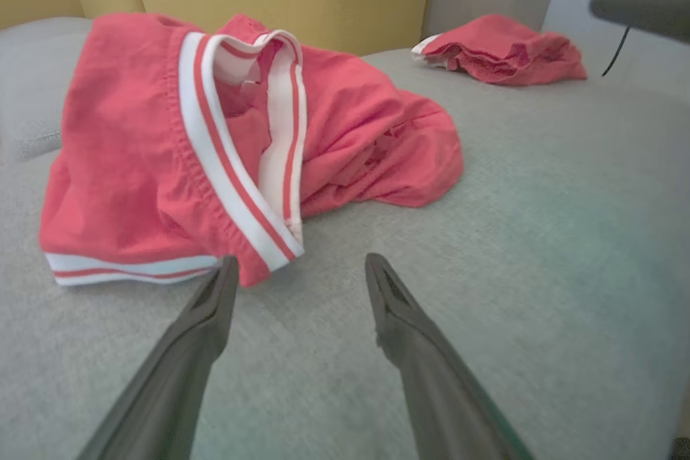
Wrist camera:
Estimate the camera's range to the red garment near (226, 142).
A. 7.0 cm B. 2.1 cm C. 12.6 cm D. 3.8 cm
C
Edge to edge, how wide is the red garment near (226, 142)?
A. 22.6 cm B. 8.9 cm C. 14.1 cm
A
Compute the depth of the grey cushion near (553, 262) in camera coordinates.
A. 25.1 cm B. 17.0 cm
B
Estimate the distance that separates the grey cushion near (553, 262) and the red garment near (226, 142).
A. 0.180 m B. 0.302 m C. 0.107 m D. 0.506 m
A
